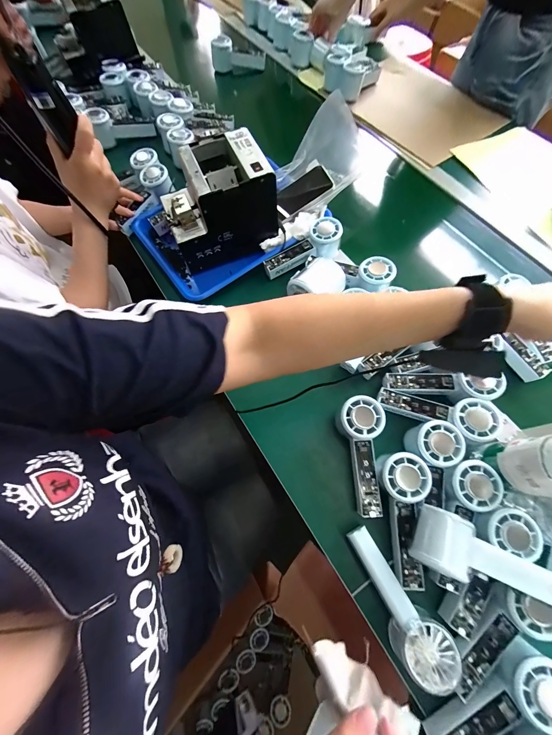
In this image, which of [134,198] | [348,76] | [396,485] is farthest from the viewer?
[348,76]

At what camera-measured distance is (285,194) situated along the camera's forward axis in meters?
0.59

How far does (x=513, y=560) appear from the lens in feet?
0.96

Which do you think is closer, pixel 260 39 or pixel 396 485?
pixel 396 485

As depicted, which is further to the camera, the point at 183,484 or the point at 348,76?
the point at 348,76

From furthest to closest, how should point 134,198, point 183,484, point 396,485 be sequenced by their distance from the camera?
point 134,198 → point 183,484 → point 396,485

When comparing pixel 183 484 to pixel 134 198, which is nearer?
pixel 183 484

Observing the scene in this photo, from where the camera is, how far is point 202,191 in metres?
0.42

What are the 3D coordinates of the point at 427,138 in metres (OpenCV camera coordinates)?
(0.428, -0.650, 0.789)

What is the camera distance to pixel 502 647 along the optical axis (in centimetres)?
30.4

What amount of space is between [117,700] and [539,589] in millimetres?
379

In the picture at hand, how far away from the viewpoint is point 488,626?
0.31 metres

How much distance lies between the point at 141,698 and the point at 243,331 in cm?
27.8

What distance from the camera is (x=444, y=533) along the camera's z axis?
0.29m

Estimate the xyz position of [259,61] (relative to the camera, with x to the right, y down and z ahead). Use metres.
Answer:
(-0.047, -0.877, 0.799)

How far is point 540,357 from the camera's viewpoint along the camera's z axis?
433 millimetres

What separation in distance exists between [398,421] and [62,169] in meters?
0.66

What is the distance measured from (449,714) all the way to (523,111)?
114.6 cm

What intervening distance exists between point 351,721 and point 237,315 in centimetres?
33.7

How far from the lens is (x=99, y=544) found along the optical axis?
20.3 cm

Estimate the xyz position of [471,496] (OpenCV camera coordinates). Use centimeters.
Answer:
(23.7, 15.7, 33.8)

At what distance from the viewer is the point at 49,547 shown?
17.1cm

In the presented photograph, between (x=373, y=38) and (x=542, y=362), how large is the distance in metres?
1.04
